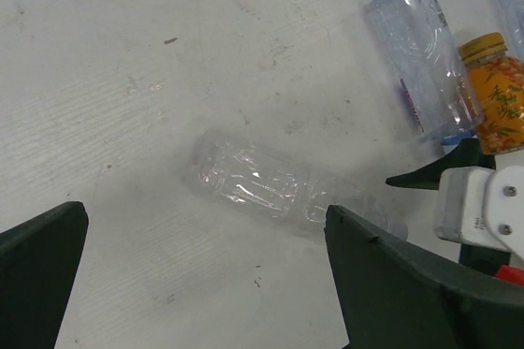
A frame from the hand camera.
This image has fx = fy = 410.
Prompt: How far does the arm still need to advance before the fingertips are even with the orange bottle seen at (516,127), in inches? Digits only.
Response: 7.6

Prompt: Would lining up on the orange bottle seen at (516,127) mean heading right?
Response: yes

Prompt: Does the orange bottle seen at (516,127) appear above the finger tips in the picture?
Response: yes

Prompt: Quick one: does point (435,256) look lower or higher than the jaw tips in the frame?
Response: lower

